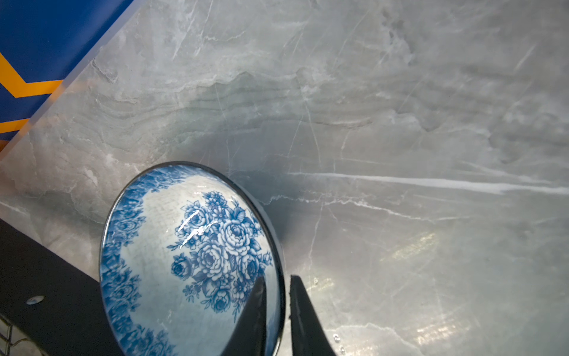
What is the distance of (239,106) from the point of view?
15.8 centimetres

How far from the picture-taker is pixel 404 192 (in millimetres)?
124

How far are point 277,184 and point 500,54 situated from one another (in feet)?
0.483

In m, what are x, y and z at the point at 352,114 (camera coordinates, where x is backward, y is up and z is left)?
(-0.133, 0.036, -0.050)

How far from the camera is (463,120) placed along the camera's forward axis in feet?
0.380

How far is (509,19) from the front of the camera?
0.110 metres

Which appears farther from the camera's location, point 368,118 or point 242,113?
point 242,113

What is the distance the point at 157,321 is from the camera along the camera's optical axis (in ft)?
0.415

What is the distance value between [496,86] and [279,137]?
0.129m

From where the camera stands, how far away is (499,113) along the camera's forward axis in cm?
11.1

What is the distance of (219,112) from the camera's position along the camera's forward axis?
6.42 inches

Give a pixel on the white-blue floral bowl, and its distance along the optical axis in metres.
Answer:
(191, 252), 0.147 metres

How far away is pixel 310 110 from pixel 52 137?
292mm

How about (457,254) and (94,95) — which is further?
(94,95)

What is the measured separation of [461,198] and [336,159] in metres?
0.074

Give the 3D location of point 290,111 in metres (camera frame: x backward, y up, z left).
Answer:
(-0.146, 0.041, -0.009)

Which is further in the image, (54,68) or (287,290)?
(54,68)

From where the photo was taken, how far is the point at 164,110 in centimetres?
17.9
